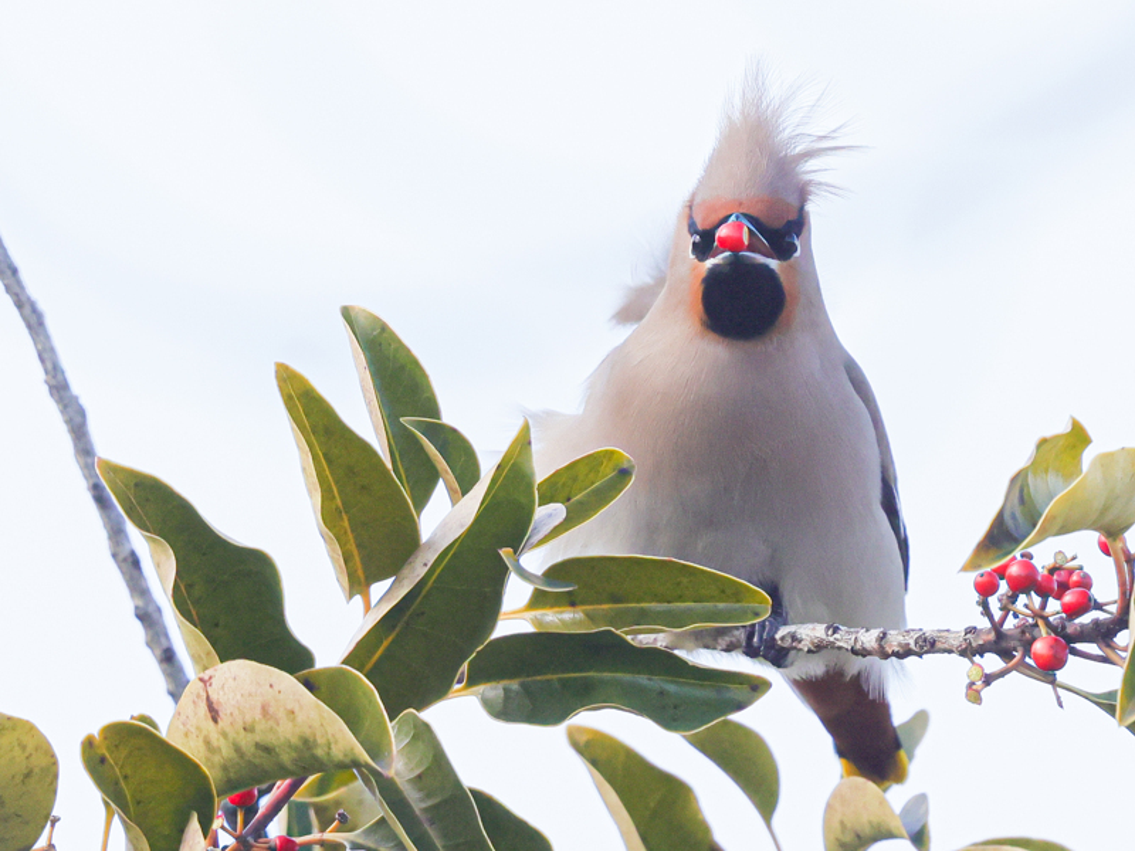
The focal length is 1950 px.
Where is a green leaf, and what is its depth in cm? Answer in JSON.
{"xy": [602, 681], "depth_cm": 31.9}
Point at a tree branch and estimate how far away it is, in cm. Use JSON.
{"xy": [951, 636], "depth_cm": 34.0}
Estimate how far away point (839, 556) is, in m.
0.495
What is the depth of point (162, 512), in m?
0.306
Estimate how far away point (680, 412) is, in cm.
48.0
